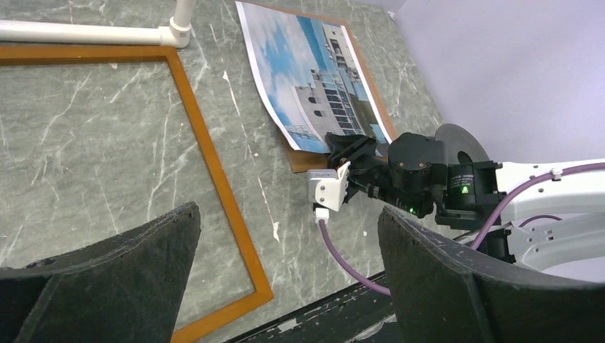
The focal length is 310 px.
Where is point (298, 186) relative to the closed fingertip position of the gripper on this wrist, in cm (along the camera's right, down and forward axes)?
(0.1, 0.6, 39.3)

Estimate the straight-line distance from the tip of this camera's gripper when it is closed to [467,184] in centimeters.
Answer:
31.9

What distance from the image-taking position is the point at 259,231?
47.5 centimetres

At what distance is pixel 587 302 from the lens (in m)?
0.044

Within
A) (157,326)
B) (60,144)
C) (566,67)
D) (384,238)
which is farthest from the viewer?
(566,67)

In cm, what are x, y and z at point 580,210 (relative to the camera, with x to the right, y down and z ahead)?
(32.2, 4.3, 35.1)

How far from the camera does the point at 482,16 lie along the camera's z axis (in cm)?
78.6

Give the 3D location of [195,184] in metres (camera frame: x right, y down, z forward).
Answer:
(-0.158, 0.017, 0.458)

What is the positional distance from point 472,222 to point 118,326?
15.65 inches

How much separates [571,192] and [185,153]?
0.500 m

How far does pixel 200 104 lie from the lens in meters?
0.516

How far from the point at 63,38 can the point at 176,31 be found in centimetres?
15.6

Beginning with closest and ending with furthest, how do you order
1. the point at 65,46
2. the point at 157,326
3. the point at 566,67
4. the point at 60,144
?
the point at 157,326 → the point at 60,144 → the point at 65,46 → the point at 566,67

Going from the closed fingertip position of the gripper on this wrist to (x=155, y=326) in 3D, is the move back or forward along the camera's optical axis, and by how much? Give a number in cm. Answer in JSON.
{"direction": "back", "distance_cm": 4.6}

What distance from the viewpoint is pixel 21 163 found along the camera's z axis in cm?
36.9

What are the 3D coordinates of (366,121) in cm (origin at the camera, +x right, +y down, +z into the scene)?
(14.5, -11.6, 69.2)

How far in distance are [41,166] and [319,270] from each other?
1.332 ft

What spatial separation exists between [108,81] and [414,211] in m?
0.484

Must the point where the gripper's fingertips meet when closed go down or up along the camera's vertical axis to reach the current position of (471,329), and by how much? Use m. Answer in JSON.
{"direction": "down", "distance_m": 0.017}

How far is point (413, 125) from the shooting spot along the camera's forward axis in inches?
30.57

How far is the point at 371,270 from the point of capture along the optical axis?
542 millimetres

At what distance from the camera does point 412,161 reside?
0.359m

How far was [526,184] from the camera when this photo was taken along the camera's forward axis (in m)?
0.354

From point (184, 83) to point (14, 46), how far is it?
0.218m

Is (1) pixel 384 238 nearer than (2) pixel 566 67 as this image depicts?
Yes

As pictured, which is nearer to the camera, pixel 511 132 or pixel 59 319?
pixel 59 319
